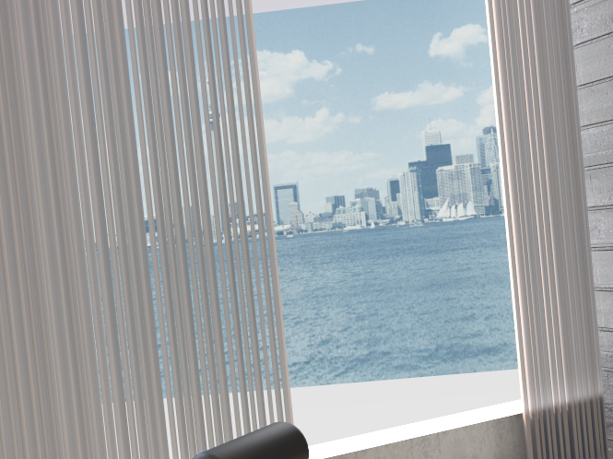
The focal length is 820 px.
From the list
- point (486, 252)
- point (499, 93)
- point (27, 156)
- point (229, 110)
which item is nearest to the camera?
point (27, 156)

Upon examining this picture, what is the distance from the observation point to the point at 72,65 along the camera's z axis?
7.82 feet

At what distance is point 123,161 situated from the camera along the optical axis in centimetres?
241

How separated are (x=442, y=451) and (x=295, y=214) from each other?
29126 millimetres

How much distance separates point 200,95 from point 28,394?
30.8 metres

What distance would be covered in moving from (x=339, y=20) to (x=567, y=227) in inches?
1174

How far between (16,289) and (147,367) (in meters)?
0.44

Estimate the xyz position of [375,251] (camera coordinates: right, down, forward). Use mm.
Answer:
(2689, 845, 31703)

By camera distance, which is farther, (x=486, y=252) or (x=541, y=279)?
(x=486, y=252)

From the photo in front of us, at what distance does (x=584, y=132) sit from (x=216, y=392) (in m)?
1.40

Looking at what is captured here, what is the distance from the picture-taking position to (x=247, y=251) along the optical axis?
2.58 meters

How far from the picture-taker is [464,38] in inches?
1236

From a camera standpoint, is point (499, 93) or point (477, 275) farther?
point (477, 275)

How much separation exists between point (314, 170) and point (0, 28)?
97.4ft

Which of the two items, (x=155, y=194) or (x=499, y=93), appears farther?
(x=499, y=93)

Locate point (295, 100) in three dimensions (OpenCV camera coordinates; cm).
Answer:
(-42, -502, 3198)

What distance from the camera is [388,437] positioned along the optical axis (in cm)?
291

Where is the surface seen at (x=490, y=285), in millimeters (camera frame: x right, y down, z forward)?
(7102, 2149, 31288)

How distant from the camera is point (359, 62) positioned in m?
31.8

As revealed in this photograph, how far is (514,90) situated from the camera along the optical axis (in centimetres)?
306

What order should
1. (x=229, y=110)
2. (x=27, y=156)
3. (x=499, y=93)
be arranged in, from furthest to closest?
(x=499, y=93) > (x=229, y=110) > (x=27, y=156)

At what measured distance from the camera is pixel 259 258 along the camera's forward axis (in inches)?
1266

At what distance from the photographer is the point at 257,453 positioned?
107 cm
